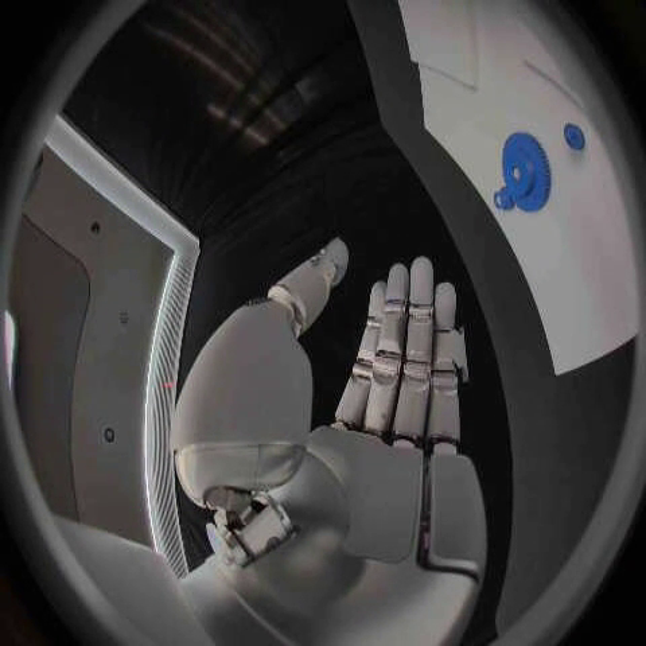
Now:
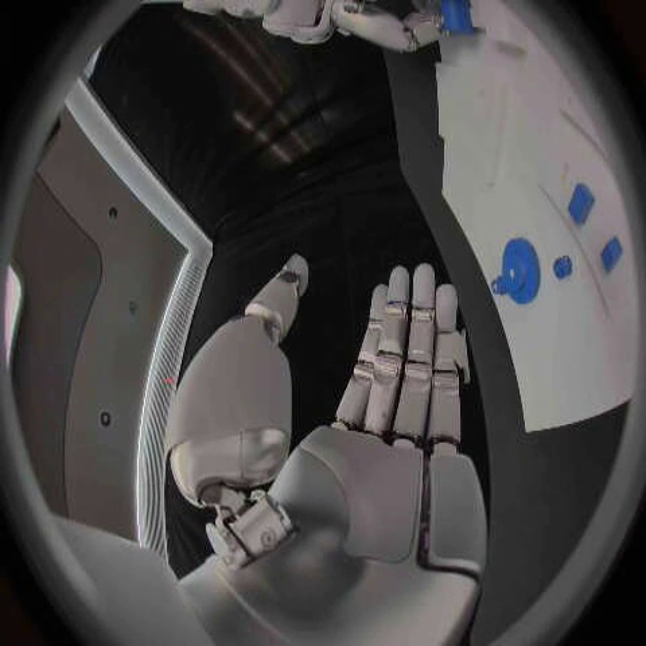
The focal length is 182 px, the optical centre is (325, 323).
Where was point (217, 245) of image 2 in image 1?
[203, 241]
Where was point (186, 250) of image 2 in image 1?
[172, 251]
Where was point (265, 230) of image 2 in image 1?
[250, 217]
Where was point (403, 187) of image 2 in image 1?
[387, 149]
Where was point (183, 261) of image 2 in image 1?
[171, 263]
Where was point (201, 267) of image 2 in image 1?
[189, 265]
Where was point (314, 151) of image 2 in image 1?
[291, 126]
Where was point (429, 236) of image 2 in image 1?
[420, 193]
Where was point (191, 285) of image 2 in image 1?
[182, 287]
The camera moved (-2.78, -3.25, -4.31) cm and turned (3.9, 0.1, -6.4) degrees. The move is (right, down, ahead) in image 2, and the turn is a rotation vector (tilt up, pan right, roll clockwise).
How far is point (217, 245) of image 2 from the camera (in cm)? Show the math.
In image 1: (203, 241)
Lens distortion: too large to triangulate
Estimated depth ≈ 139.1 cm
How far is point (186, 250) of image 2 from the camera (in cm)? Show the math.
In image 1: (172, 251)
Lens distortion: too large to triangulate
Estimated depth ≈ 116.5 cm
